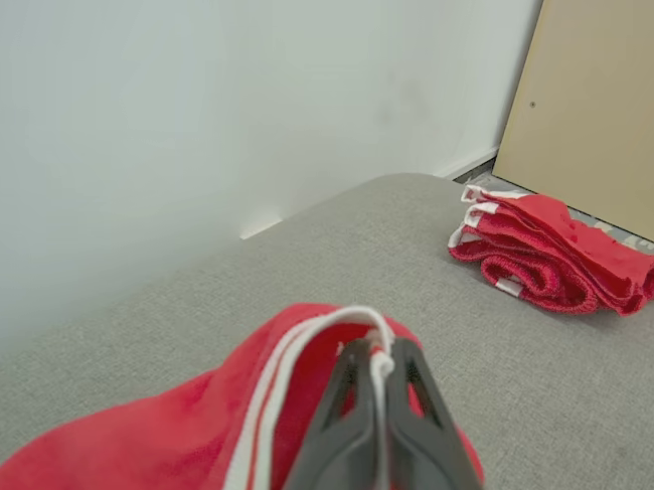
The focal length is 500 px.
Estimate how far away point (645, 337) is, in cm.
37.2
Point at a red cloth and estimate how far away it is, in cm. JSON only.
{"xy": [553, 262], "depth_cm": 36.4}
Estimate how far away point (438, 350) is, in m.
0.32
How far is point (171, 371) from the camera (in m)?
0.29
